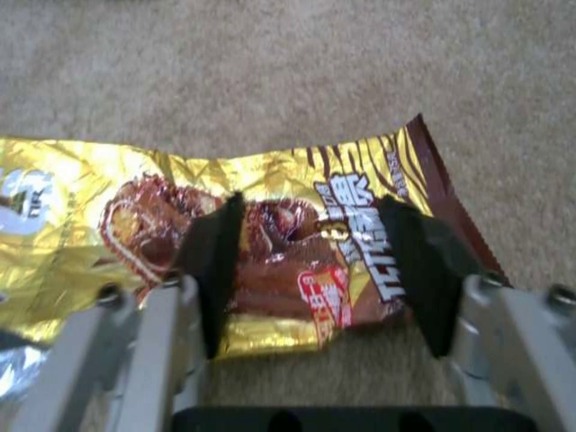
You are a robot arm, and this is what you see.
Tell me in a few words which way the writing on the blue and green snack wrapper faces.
The wrapper is gold and brown, not blue and green.

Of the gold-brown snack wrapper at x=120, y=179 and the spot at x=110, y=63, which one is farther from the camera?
The spot at x=110, y=63.

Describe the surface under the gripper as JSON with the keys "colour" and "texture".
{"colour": "greyish beige", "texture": "carpet-like"}

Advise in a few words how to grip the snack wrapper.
Pinch it gently; it's thin and flexible.

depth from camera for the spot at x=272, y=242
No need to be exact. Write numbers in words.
Twelve centimetres.

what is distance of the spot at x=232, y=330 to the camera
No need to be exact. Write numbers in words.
Ten centimetres.

